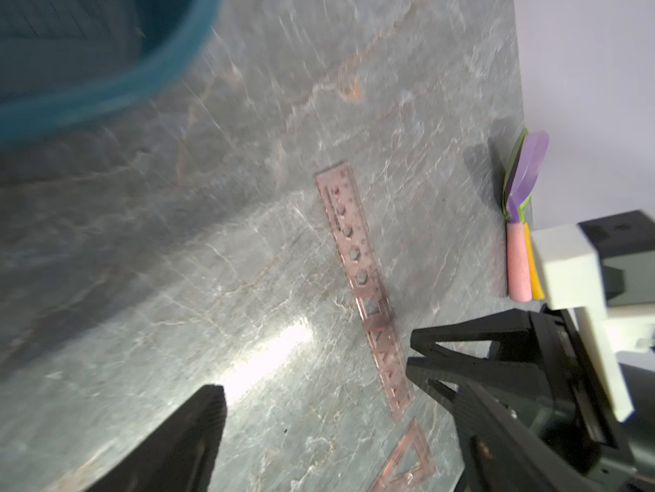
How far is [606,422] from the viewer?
0.397 feet

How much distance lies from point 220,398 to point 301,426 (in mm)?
108

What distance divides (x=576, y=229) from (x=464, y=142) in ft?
0.619

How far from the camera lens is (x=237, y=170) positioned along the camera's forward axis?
5.71 inches

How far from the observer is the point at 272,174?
157mm

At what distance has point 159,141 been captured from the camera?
124 millimetres

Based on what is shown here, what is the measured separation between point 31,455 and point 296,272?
0.416 ft

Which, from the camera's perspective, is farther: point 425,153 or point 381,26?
point 425,153

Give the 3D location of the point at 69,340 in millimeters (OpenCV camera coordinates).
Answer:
(-101, 35, 111)

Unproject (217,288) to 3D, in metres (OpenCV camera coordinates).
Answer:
(-0.056, 0.020, 0.143)

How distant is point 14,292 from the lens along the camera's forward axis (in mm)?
101

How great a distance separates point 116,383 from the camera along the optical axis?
121mm

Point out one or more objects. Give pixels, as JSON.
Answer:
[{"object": "box", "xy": [80, 95]}]

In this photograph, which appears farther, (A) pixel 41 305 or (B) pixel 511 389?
(B) pixel 511 389

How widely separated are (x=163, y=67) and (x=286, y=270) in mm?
114

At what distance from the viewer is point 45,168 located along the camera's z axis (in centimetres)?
10.3

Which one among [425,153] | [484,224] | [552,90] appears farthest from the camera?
[552,90]

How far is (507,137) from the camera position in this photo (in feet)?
1.122
